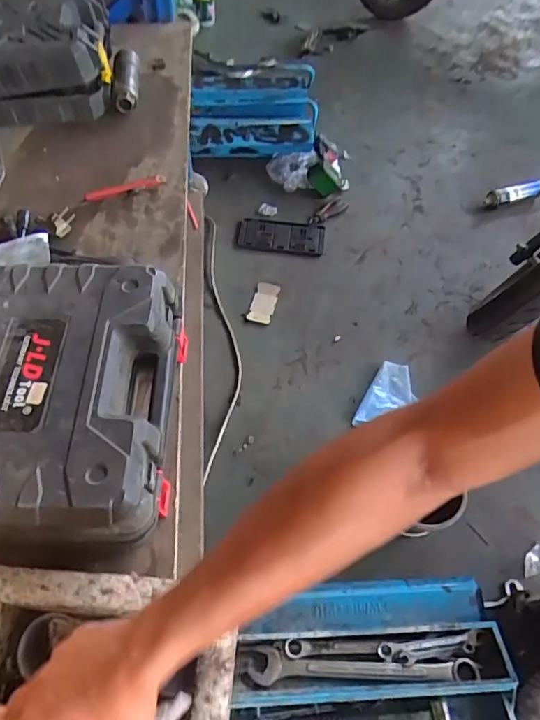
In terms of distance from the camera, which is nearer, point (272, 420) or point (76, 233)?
point (76, 233)

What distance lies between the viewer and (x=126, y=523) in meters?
0.455

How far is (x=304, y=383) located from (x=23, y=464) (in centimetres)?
92.1

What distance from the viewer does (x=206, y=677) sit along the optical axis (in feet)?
1.343

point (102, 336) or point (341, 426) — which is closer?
point (102, 336)

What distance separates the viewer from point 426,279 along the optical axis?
5.093ft

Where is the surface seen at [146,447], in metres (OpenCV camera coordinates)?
(-0.124, 0.088, 0.492)

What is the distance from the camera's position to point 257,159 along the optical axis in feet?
5.402

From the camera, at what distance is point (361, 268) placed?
156.8 centimetres

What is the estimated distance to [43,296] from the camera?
1.854 feet

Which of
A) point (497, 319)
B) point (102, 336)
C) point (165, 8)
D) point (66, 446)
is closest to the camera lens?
point (66, 446)

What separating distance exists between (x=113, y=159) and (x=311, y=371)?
735 mm

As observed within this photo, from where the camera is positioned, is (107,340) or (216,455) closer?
(107,340)

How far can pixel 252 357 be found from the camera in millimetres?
1312

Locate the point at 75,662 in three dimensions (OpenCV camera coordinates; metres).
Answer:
(-0.141, 0.218, 0.352)

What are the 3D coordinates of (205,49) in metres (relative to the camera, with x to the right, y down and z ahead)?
(-0.240, -1.154, 1.837)

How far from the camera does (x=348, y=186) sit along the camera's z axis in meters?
1.746

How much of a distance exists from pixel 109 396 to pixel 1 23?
2.407 feet

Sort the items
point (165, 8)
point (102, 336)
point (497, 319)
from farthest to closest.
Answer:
point (497, 319), point (165, 8), point (102, 336)

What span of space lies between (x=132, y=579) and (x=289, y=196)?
1444 mm

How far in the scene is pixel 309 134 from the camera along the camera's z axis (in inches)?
63.65

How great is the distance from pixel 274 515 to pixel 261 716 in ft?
2.308

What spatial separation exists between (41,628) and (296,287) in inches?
46.12
